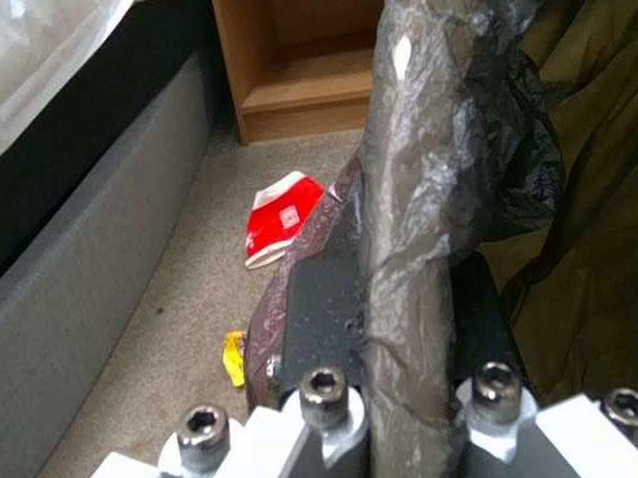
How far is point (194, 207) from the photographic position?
1.245 meters

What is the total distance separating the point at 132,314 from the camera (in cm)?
105.1

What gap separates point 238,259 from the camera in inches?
43.46

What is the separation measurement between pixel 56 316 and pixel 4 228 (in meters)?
0.125

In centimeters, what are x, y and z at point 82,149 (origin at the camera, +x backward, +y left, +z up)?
(-99.9, 37.4, 10.7)

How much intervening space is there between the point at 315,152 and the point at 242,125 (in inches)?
6.85

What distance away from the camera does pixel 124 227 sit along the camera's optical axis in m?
1.055

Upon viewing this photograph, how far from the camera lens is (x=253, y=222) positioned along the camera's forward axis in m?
1.173

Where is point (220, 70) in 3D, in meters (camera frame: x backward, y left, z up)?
(-1.466, 0.230, 0.295)

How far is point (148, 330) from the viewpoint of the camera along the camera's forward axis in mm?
1015

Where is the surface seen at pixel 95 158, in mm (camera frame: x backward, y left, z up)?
(-1042, 369, 100)

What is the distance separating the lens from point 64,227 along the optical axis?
0.933m

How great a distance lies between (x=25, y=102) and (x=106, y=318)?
312 millimetres

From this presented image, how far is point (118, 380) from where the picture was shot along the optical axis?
37.21 inches

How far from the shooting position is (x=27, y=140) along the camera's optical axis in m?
0.866
